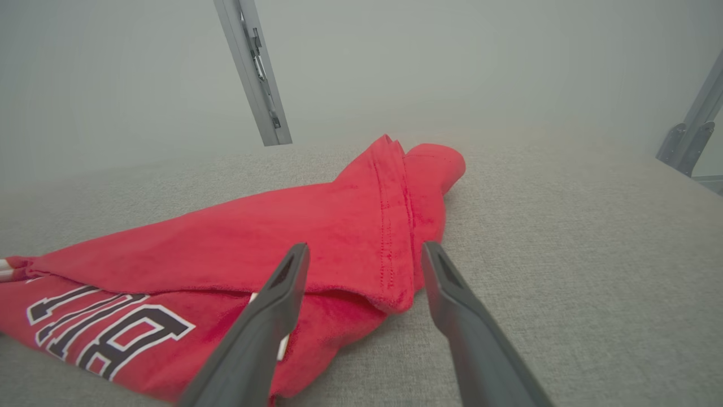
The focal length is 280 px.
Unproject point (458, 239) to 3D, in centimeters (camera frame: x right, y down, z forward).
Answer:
(7.2, 2.7, 20.4)

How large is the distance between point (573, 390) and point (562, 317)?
0.038 meters

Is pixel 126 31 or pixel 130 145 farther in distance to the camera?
pixel 130 145

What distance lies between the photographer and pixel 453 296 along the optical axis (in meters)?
0.079

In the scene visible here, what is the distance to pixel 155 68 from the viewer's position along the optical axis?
0.605 m

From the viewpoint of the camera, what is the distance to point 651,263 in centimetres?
17.5

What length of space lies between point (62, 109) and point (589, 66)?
121.7 centimetres

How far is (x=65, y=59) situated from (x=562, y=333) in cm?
95.9

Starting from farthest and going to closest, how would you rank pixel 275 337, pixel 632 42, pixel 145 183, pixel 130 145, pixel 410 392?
pixel 130 145 → pixel 632 42 → pixel 145 183 → pixel 410 392 → pixel 275 337

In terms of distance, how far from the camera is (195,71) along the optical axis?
60.9 centimetres

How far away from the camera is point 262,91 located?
642mm

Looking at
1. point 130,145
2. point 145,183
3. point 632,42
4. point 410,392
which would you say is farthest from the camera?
point 130,145

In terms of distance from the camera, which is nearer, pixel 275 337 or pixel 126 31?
pixel 275 337

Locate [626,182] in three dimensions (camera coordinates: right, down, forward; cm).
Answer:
(24.6, -1.9, 25.0)

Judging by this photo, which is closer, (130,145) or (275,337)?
(275,337)

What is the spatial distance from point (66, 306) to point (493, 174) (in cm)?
33.5

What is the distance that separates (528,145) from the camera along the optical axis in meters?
0.328

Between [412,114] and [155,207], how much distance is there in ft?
1.790

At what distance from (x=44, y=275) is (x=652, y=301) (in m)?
0.369

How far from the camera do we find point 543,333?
14.6 cm

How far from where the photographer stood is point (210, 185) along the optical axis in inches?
12.29

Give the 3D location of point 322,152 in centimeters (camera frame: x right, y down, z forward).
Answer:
(-4.7, -6.4, 35.8)

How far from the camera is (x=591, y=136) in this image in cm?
33.7
